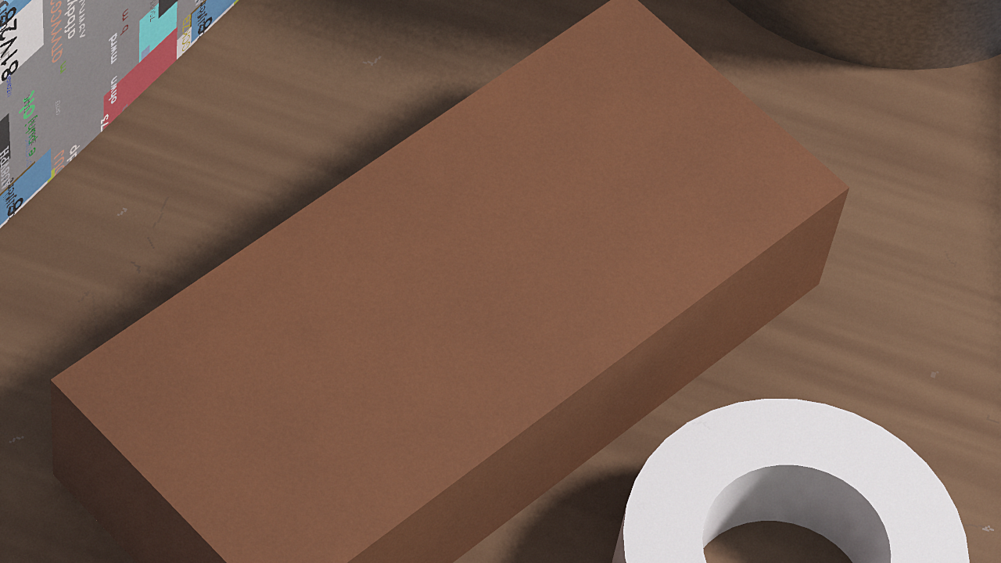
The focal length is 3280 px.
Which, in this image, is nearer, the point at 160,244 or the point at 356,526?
the point at 356,526

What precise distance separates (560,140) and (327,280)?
0.052 metres

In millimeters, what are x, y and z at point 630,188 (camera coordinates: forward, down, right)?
(574, -16, 23)

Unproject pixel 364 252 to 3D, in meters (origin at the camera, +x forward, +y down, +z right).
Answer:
(0.561, -0.005, -0.023)

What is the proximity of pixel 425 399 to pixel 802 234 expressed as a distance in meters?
0.079

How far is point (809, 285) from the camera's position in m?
0.601

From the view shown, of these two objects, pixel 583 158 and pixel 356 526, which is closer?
pixel 356 526

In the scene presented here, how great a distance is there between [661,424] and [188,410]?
0.091 metres

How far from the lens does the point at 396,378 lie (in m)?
0.547

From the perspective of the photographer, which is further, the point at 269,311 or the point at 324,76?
the point at 324,76

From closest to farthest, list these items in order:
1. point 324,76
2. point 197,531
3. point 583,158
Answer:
point 197,531 → point 583,158 → point 324,76

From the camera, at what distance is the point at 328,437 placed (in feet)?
1.770

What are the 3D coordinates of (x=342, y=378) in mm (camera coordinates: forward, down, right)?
(546, 16, -26)

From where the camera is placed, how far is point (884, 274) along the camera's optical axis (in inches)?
23.90

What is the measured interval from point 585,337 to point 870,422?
5.3 cm

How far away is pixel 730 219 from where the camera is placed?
57.3 cm

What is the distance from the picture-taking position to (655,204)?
573 millimetres

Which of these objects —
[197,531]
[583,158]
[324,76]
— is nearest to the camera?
[197,531]

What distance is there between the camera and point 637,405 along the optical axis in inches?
22.73

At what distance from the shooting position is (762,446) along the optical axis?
1.839ft

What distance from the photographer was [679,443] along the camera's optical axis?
559 mm

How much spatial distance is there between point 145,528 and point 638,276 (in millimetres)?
95

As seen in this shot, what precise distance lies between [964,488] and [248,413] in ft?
0.432
